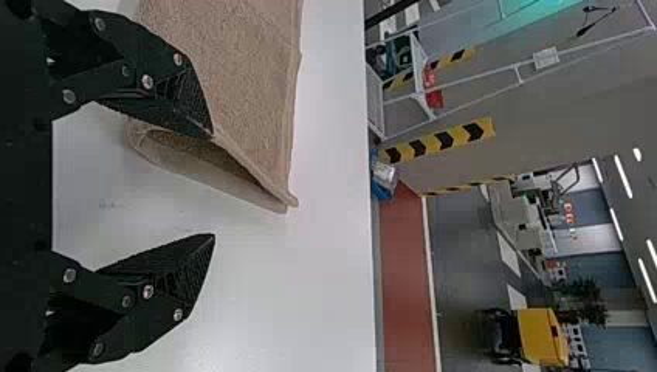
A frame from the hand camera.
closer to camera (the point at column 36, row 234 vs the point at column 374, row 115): the point at column 36, row 234
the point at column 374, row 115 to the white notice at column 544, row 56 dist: 1.1 meters
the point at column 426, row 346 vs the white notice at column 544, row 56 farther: the point at column 426, row 346
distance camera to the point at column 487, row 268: 4.9 meters
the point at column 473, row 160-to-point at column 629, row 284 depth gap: 8.8 meters
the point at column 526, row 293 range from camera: 7.5 meters
